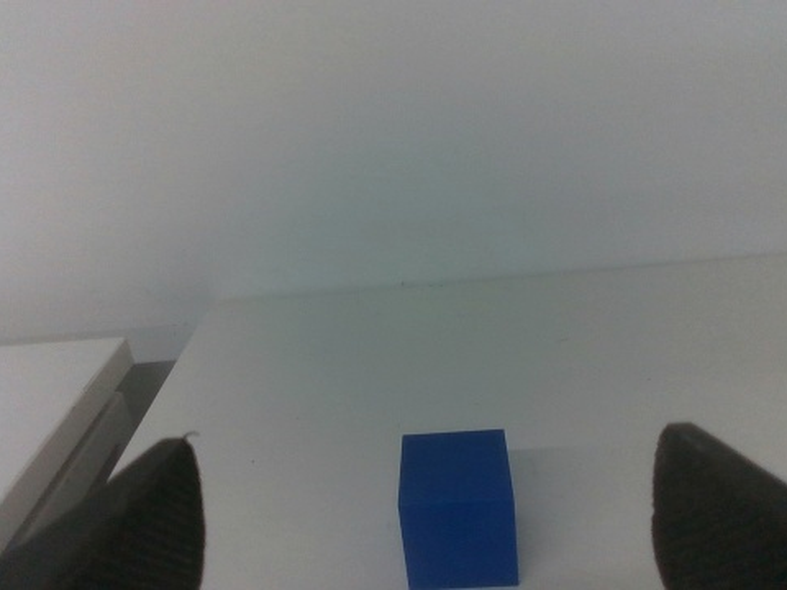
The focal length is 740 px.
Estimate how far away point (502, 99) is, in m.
0.562
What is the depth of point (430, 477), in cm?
32.3
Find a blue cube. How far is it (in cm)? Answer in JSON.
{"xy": [456, 484], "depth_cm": 31.7}
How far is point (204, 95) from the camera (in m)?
0.566
